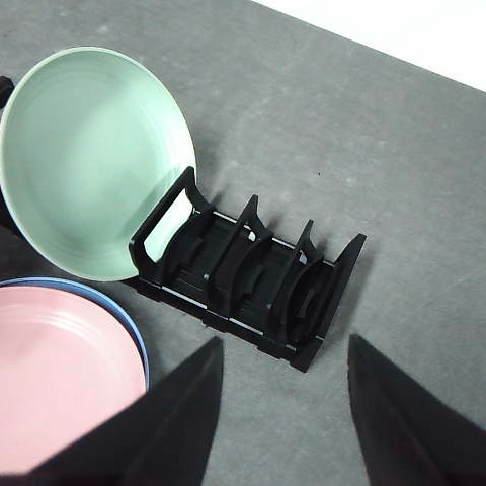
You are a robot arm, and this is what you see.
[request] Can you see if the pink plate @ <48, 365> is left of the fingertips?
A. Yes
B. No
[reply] A. Yes
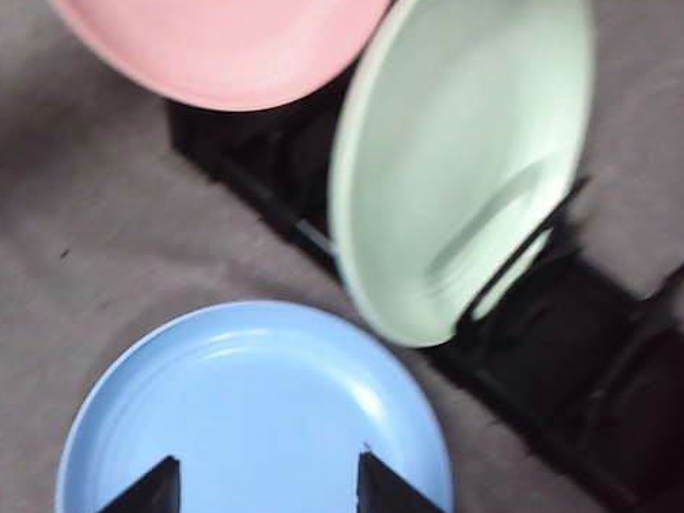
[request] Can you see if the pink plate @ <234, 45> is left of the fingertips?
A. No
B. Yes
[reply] B. Yes
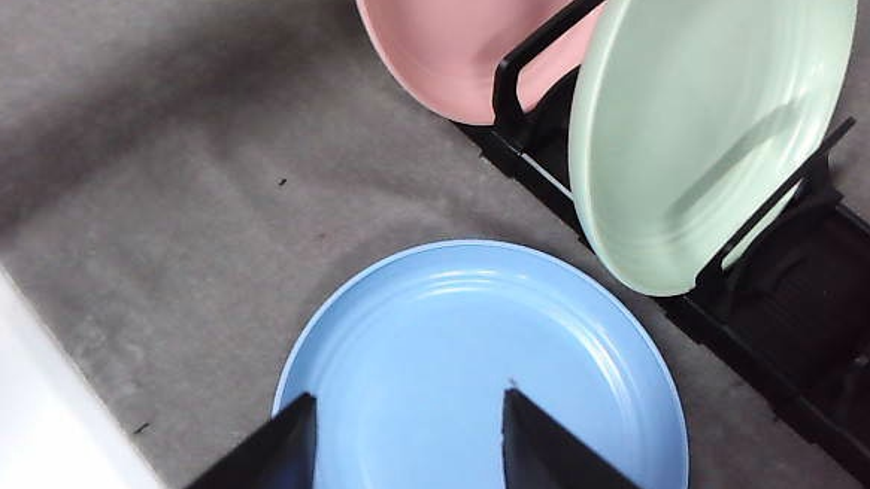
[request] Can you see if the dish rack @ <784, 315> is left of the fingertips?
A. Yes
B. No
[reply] B. No
